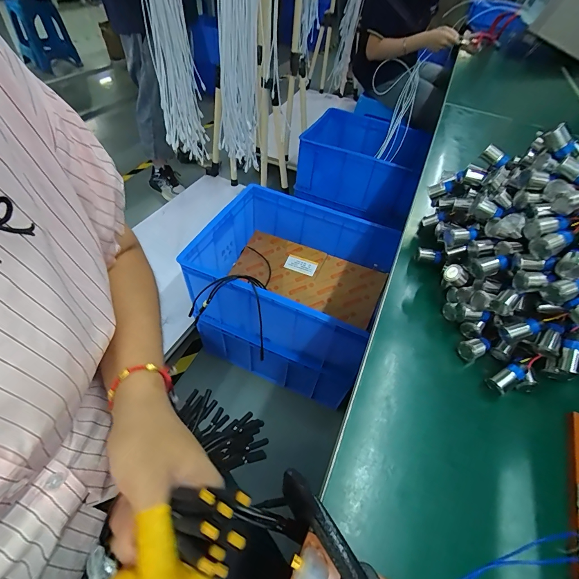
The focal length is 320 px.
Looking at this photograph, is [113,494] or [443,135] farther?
[443,135]

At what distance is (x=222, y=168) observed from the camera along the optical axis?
4.883 feet

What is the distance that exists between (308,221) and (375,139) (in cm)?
68.2

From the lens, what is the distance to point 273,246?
3.280 ft

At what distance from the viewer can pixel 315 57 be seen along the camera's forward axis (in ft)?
7.548

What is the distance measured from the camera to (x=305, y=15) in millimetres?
1877

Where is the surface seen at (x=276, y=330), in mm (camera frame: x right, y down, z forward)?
(-34, 108, 830)

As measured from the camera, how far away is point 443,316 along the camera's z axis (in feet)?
1.199

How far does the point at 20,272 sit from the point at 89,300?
62 millimetres

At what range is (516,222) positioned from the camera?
31.5 centimetres

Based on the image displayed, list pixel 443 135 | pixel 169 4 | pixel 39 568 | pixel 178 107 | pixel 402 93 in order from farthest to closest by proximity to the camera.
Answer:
1. pixel 402 93
2. pixel 178 107
3. pixel 169 4
4. pixel 443 135
5. pixel 39 568

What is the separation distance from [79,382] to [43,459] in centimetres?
6.1

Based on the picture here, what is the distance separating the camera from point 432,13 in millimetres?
1486

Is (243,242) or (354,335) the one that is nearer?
(354,335)

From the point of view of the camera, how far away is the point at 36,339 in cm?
20.4

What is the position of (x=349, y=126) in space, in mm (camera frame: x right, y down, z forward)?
(273, -736, 1429)

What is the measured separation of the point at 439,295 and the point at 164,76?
3.584ft

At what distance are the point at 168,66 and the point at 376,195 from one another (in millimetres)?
831

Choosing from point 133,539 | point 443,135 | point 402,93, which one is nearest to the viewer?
point 133,539

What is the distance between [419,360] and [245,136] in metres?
0.950

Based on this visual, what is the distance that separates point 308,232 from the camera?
3.351 ft

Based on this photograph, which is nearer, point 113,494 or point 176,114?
point 113,494

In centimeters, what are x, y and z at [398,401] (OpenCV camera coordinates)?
(10.4, 10.7, 30.1)
